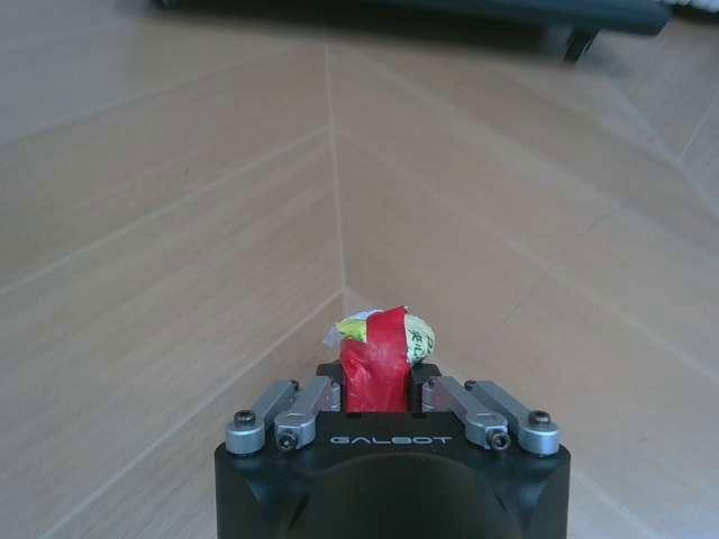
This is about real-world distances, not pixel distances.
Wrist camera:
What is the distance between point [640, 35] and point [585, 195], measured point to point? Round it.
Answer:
Roughly 33 cm
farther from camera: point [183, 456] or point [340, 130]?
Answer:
Point [340, 130]
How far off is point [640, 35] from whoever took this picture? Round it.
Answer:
Roughly 58 cm
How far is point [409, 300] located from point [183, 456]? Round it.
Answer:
Roughly 17 cm
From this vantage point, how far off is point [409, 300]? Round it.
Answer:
Roughly 30 cm
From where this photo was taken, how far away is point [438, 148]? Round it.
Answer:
Roughly 43 cm
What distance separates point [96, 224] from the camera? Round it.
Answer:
Roughly 30 cm
